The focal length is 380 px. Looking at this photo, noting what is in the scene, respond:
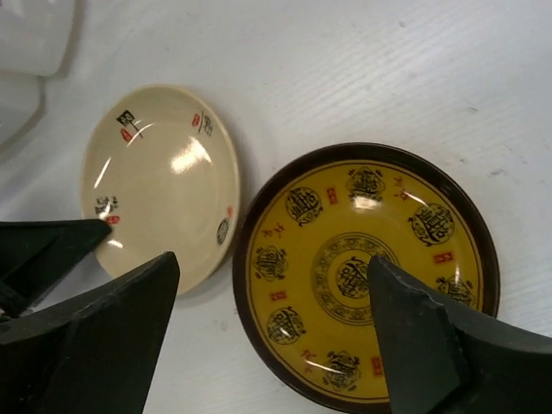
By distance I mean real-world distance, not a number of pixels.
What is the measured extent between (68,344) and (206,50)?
25.4 cm

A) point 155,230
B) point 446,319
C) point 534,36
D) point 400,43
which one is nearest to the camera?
point 446,319

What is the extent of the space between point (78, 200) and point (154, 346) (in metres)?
0.255

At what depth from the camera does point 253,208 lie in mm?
243

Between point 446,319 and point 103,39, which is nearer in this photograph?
point 446,319

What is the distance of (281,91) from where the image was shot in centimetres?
25.6

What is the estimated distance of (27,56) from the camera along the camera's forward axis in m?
0.314

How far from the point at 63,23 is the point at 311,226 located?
269 millimetres

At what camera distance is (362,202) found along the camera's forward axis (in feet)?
0.734

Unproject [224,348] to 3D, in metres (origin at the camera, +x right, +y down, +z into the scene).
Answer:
(-0.036, 0.099, 0.263)

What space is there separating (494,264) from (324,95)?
138mm

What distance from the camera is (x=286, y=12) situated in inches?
10.18

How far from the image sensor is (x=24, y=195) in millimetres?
371

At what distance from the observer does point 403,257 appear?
21.0 centimetres

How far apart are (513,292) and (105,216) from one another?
0.285m

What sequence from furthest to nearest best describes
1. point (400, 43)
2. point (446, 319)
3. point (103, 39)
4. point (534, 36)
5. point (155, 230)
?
point (103, 39), point (155, 230), point (400, 43), point (534, 36), point (446, 319)

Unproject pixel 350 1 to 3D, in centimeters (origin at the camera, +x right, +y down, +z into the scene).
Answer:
(4.7, -12.7, 23.9)

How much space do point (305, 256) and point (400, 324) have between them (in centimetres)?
12.9

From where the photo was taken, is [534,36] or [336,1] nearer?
[534,36]

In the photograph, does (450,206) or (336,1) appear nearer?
(450,206)

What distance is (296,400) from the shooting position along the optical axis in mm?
237

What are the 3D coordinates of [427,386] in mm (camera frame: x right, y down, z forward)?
(36, 43, 88)

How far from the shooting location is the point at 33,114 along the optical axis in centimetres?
36.2
